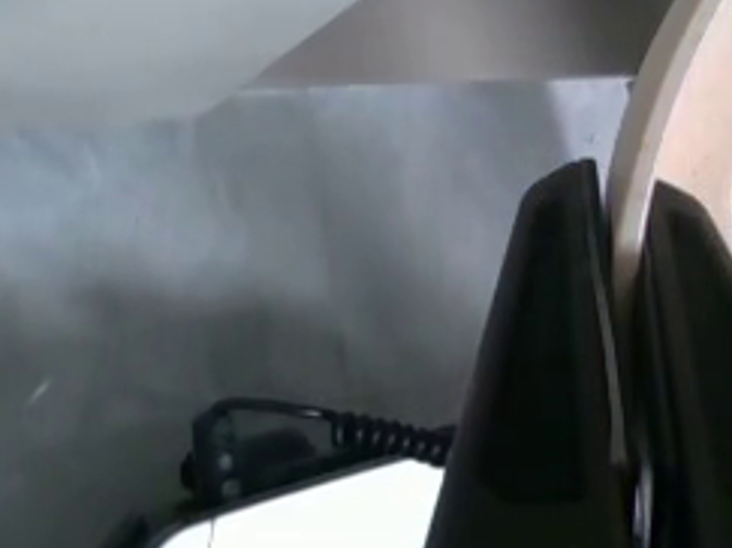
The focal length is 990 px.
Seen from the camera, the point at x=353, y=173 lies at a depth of 82.6 centimeters.
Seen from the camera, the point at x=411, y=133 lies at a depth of 84.7 centimeters.
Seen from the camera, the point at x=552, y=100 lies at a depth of 91.8 centimeters.
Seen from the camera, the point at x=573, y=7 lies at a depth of 68.9 centimeters.
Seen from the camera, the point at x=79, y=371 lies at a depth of 73.1 centimeters.
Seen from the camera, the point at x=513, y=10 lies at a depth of 66.9 centimeters.
